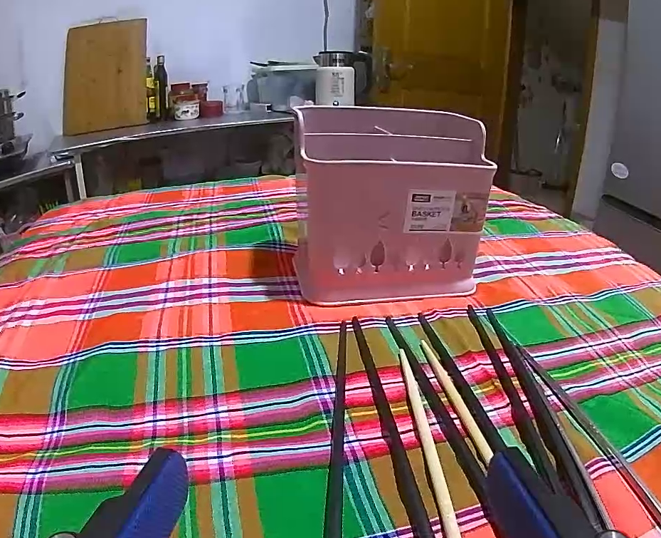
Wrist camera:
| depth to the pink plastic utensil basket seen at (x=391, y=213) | 313 millimeters |
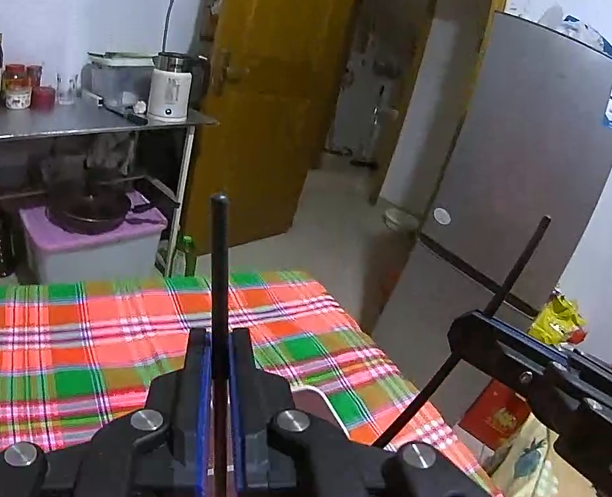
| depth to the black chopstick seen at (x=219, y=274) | 109 millimeters |
